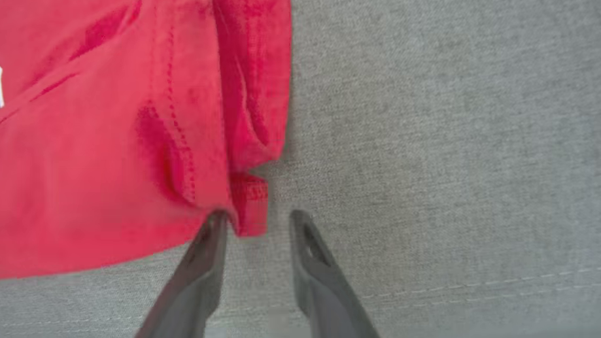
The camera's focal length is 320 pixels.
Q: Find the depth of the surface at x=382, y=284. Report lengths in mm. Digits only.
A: 118
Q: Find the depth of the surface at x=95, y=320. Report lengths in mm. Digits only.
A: 141
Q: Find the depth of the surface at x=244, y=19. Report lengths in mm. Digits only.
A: 116
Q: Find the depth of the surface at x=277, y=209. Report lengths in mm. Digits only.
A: 121
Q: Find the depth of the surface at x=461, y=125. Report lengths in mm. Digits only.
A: 111
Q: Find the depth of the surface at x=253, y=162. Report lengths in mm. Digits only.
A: 116
